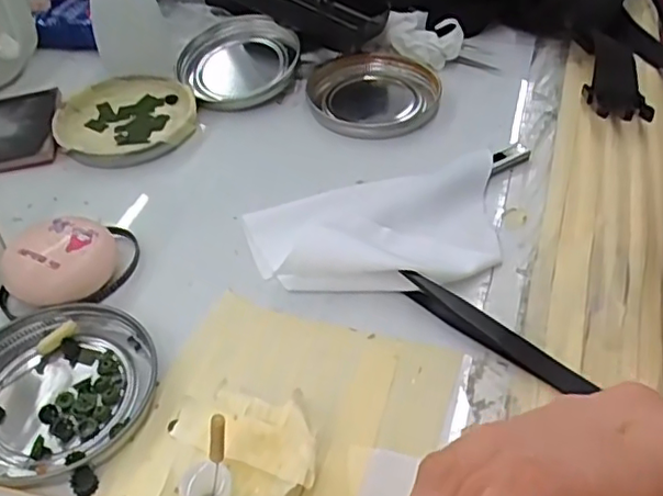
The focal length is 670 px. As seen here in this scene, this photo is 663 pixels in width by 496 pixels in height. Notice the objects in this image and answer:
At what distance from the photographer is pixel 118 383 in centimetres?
27.0

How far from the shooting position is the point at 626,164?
346 millimetres

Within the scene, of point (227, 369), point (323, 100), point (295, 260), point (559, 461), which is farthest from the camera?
point (323, 100)

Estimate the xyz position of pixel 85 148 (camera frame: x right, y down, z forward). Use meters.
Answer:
(-0.140, -0.057, 0.384)

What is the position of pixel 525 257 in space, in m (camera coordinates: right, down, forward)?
(0.089, 0.004, 0.310)

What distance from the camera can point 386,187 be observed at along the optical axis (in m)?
0.345

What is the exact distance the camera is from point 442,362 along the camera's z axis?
0.890 ft

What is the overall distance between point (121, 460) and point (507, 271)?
0.181 metres

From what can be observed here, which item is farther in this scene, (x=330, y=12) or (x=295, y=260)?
(x=330, y=12)

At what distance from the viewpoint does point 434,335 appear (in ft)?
0.927

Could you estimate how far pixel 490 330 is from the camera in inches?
10.74

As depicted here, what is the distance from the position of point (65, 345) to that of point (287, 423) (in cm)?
11.6

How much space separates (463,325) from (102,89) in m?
0.267

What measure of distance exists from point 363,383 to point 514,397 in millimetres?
58

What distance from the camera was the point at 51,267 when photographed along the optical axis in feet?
0.945

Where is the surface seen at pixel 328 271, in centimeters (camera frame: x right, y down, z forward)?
(-0.1, 1.0, 29.7)

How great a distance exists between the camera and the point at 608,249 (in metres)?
0.306

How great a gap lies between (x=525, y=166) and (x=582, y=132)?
0.131ft

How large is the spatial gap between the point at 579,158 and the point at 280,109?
0.571 feet

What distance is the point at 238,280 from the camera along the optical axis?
12.16 inches

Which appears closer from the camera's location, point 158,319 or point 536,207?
point 158,319

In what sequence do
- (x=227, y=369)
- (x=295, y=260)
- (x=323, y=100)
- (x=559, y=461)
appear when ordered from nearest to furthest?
(x=559, y=461) < (x=227, y=369) < (x=295, y=260) < (x=323, y=100)

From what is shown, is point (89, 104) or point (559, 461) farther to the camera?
point (89, 104)
